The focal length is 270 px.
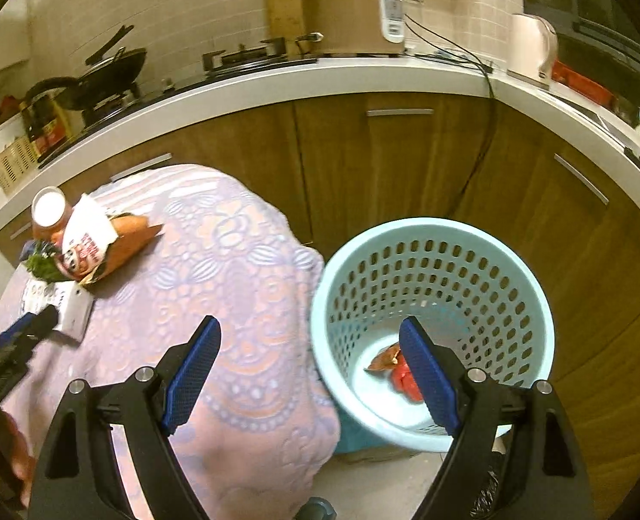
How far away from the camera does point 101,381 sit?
0.493ft

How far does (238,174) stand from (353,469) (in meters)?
0.802

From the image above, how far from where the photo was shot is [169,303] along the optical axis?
7.94 inches

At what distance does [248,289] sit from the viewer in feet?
0.692

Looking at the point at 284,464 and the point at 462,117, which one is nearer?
the point at 284,464

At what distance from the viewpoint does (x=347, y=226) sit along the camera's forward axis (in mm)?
618

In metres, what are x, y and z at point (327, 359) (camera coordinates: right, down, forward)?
(0.007, 0.085, 0.214)

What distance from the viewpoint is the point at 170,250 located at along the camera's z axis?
0.242 meters

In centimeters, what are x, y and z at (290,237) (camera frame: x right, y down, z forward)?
(-3.0, -2.3, 26.8)

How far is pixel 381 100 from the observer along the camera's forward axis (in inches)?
15.92

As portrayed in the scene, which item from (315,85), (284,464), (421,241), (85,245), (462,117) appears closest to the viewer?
(284,464)

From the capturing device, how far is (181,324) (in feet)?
0.617

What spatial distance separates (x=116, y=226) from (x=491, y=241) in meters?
0.438

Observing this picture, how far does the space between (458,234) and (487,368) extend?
0.641ft

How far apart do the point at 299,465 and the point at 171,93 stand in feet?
1.889

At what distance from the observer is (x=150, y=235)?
0.241 metres

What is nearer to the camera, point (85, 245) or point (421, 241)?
point (85, 245)

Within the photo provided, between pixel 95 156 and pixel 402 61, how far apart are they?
629 millimetres

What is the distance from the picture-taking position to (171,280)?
217mm

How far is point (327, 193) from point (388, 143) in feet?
0.538

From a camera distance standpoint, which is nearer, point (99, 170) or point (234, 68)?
point (99, 170)

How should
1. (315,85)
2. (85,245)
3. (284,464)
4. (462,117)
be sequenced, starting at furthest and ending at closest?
(462,117)
(315,85)
(85,245)
(284,464)

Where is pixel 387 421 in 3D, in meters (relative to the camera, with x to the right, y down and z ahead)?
(0.053, 0.125, 0.173)
